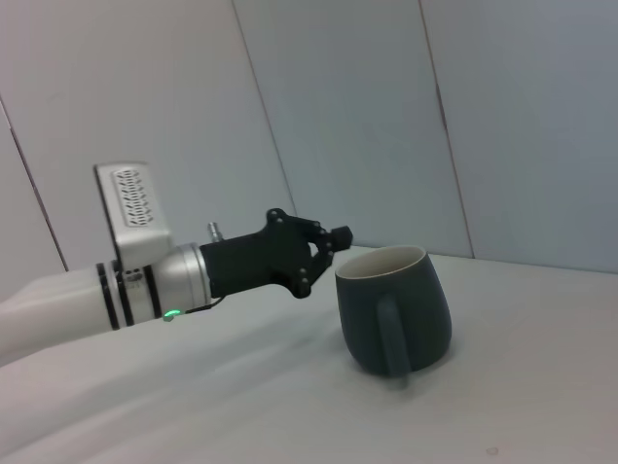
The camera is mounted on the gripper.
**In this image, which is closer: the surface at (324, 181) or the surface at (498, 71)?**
It looks like the surface at (498, 71) is nearer.

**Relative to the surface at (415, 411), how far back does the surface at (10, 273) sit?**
Depth difference is 397 mm.

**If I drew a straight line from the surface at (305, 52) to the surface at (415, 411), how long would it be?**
roughly 559 mm

